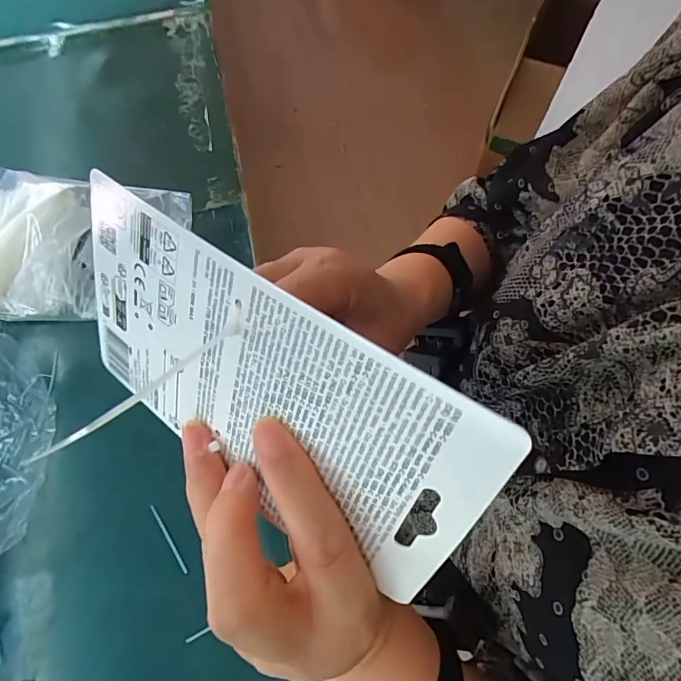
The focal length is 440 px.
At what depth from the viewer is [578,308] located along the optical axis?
0.721ft

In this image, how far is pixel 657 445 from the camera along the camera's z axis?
173 mm

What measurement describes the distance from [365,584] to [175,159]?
0.547 meters

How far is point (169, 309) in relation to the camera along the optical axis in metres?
0.167

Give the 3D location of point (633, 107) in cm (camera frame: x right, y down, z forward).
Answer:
(14.7, -11.7, 22.1)

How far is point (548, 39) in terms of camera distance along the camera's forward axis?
1294 mm

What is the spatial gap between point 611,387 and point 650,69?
152mm

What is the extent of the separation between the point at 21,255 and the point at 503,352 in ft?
1.616

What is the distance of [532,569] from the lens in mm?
237

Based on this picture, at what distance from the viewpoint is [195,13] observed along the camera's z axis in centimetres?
65.1

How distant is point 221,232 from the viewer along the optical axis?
0.512 metres

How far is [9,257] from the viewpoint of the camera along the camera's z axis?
0.465 m

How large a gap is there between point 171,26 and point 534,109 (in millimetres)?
826

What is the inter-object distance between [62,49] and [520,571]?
0.850m

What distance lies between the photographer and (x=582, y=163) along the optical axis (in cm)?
25.6

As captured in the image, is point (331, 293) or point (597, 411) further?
point (597, 411)

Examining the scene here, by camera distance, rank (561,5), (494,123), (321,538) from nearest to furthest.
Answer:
1. (321,538)
2. (494,123)
3. (561,5)

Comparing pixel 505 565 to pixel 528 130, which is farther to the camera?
pixel 528 130

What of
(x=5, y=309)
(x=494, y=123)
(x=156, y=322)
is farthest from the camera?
(x=494, y=123)

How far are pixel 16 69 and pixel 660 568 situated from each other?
0.922m

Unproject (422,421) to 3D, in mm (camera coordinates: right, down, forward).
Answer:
(23, 22, 123)

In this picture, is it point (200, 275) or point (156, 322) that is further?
point (156, 322)

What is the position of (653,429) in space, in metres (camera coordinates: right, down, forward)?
(0.125, 0.036, 0.175)
